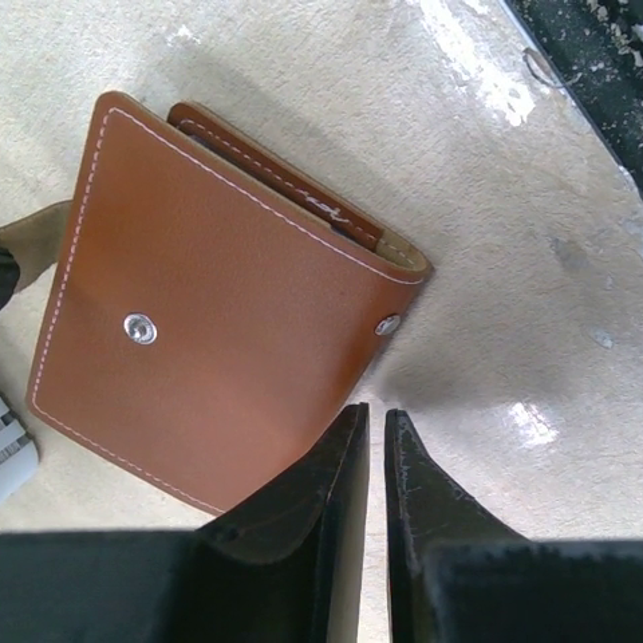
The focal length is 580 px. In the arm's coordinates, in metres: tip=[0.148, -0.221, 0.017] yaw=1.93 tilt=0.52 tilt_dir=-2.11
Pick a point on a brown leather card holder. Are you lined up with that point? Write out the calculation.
Brown leather card holder: at (233, 288)
Going straight down, the gripper lands at: (390, 400)
Gap right in the picture ≈ -0.033 m
Gap up in the picture ≈ 0.036 m
Picture right, in the arm's axes = (cos(yaw), sin(yaw)) = (cos(1.93), sin(1.93)) = (-0.352, 0.936)
Picture up, in the arm's axes = (-sin(yaw), cos(yaw)) = (-0.936, -0.352)
Move = gap right × picture right + gap up × picture up = -0.033 × (-0.352, 0.936) + 0.036 × (-0.936, -0.352) = (-0.022, -0.044) m
New position = tip + move = (0.148, -0.221) + (-0.022, -0.044) = (0.126, -0.265) m
Length of the move = √((-0.022)² + (-0.044)²) = 0.049 m
Lined up (within 0.02 m)? 0.049 ≥ 0.02, so no
